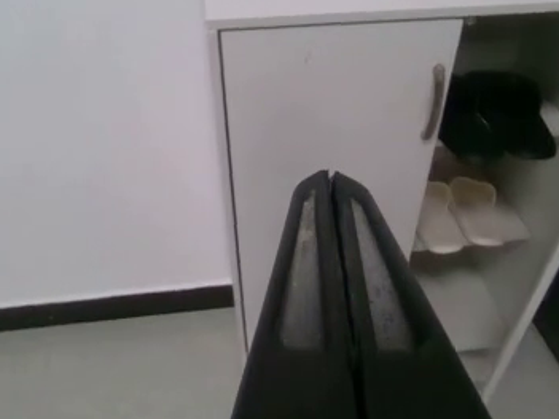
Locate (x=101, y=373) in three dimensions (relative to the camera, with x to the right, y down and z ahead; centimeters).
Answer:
(-42.1, 38.8, 123.4)

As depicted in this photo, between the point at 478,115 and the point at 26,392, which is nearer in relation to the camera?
the point at 478,115

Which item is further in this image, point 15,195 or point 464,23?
point 15,195

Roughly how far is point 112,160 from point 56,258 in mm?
310

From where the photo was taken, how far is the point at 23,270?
1198mm

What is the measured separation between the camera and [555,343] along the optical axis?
4.048 ft

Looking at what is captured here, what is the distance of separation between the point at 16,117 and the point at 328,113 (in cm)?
61.5

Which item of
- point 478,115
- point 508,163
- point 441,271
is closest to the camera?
point 478,115

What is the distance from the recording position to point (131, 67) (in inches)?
36.14

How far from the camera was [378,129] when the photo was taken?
0.681 meters

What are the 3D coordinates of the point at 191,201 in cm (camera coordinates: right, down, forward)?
(-18.9, -1.7, 113.4)

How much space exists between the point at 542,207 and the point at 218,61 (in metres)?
0.693

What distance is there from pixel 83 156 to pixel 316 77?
591mm

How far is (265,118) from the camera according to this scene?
637mm

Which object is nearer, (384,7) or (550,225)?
(384,7)

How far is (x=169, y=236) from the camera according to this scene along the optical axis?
1.192 metres

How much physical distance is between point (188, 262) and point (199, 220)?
13.5 centimetres

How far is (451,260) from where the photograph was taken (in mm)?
1270

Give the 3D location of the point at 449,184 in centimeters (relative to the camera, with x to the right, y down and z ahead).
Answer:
(34.7, -5.2, 105.5)

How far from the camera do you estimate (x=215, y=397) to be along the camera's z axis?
3.921 ft

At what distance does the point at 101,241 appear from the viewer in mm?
1172

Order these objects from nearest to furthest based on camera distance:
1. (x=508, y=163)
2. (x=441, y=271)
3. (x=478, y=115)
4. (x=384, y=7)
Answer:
(x=384, y=7), (x=478, y=115), (x=508, y=163), (x=441, y=271)

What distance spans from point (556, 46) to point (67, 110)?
0.866m
